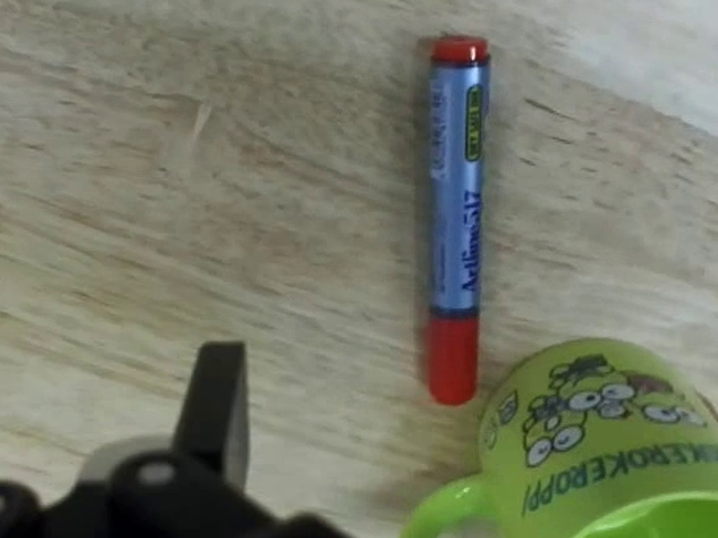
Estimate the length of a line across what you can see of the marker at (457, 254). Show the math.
Actual span ≈ 13.0 cm
Edge pixels: (456, 403), (460, 36)
Span in pixels = √((460 − 456)² + (403 − 36)²) = 367 px
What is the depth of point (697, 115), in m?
0.326
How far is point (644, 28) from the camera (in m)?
0.314
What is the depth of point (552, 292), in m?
0.349
